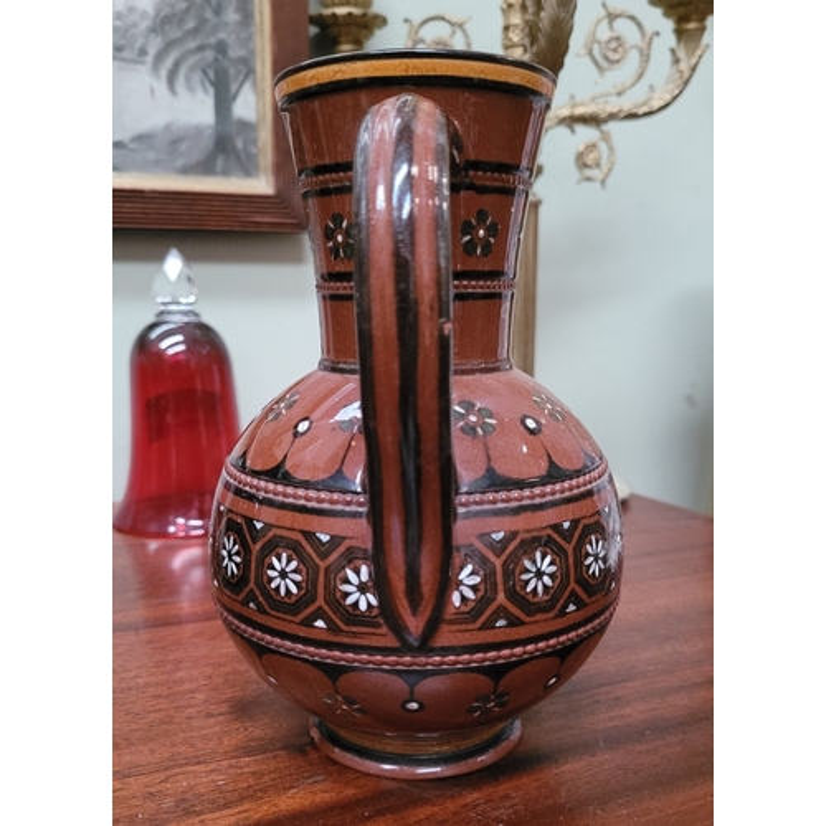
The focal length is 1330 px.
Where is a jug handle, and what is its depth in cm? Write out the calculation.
Pixel: (408, 357)
Edge pixels: (403, 94), (413, 645)
Size in pixels = √((413 − 403)² + (645 − 94)²) = 551 px
Real size ≈ 15.8 cm
Depth = focal length × real size / size in pixels = 1330 × 15.8 / 551 = 38.1 cm
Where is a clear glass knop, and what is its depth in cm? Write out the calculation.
Pixel: (174, 283)
Edge pixels: (174, 248), (175, 308)
Size in pixels = √((175 − 174)² + (308 − 248)²) = 60 px
Real size ≈ 3.4 cm
Depth = focal length × real size / size in pixels = 1330 × 3.4 / 60 = 75.4 cm
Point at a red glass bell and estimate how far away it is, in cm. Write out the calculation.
Pixel: (177, 415)
Edge pixels: (170, 537), (184, 260)
Size in pixels = √((184 − 170)² + (537 − 260)²) = 277 px
Real size ≈ 15.8 cm
Depth = focal length × real size / size in pixels = 1330 × 15.8 / 277 = 75.9 cm
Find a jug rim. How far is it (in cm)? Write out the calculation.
Pixel: (412, 71)
Edge pixels: (273, 81), (550, 71)
Size in pixels = √((550 − 273)² + (81 − 71)²) = 277 px
Real size ≈ 8.8 cm
Depth = focal length × real size / size in pixels = 1330 × 8.8 / 277 = 42.3 cm
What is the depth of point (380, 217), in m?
0.38
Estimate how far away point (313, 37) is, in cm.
81.6
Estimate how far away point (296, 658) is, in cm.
42.7
